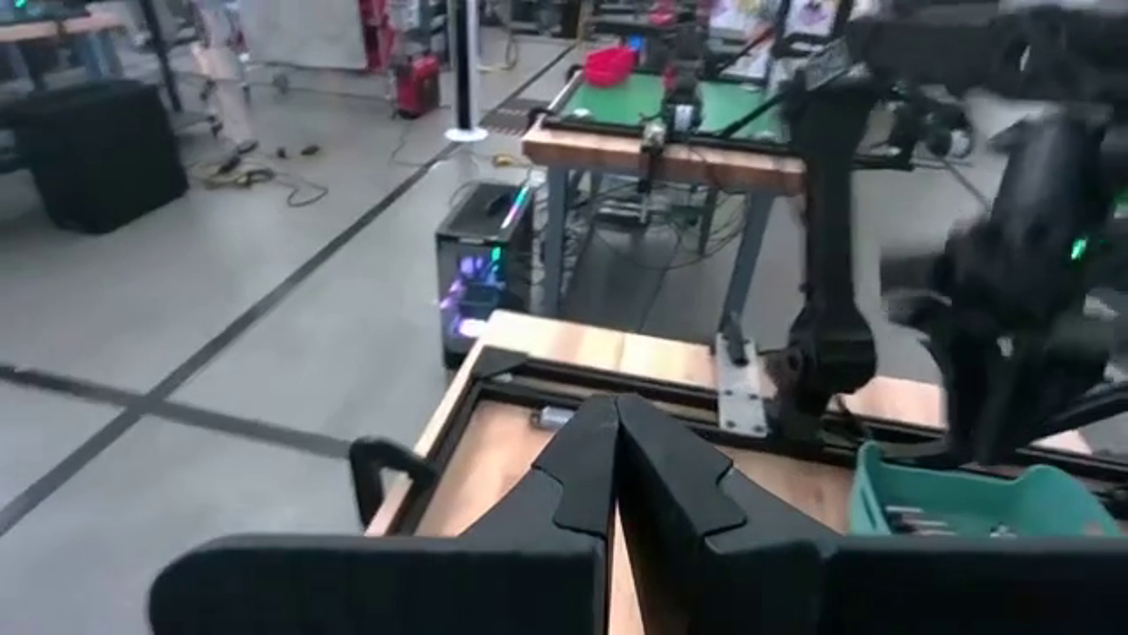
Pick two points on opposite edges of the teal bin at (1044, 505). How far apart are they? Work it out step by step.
Real size ≈ 20.3 cm
Opposite edges: (854, 488), (1090, 492)
Size in pixels = √((1090 − 854)² + (492 − 488)²) = 236 px
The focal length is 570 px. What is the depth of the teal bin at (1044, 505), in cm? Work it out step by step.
Distance = focal length × real size ÷ size in pixels = 570 × 20.3 ÷ 236 = 49.0 cm
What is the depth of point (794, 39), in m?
2.312
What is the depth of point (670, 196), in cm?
289.2
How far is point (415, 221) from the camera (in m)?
3.016
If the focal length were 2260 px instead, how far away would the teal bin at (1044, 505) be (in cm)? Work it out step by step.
Distance = focal length × real size ÷ size in pixels = 2260 × 20.3 ÷ 236 = 194.4 cm
